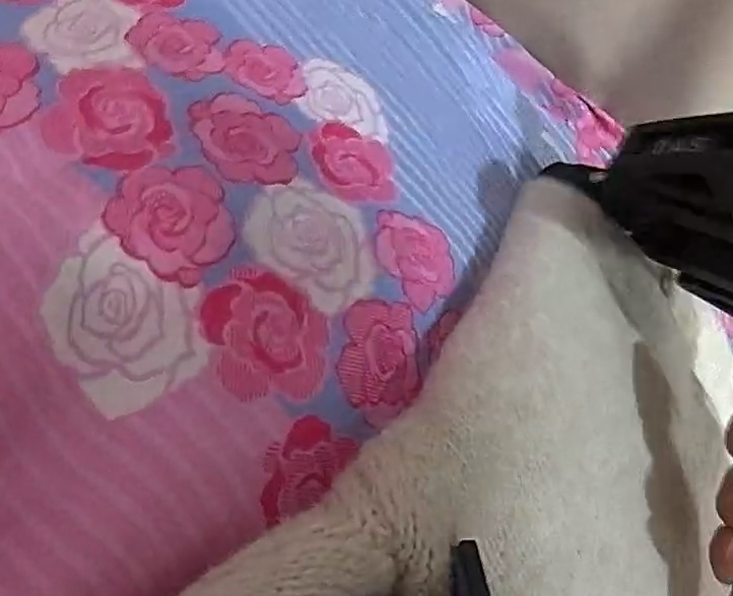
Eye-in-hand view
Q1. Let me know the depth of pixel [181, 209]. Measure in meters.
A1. 0.131 meters

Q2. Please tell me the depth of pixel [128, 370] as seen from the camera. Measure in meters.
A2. 0.109 meters

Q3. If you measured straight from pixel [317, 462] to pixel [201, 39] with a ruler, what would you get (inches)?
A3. 4.6 inches

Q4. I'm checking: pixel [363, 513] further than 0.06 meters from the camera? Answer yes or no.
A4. yes

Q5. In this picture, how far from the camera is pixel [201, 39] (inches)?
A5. 6.2 inches

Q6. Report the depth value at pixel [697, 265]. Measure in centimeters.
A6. 18.9 centimeters

